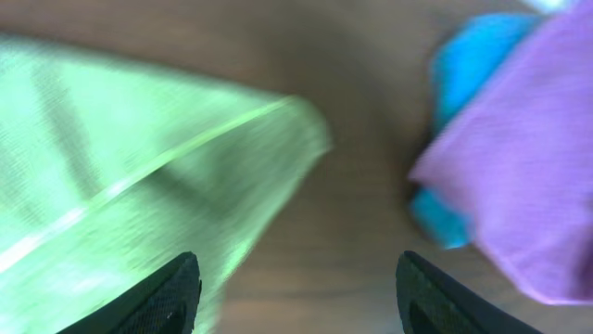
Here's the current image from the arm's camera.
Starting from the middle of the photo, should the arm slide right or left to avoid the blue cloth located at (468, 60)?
left
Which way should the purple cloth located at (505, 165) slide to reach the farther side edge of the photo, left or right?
left
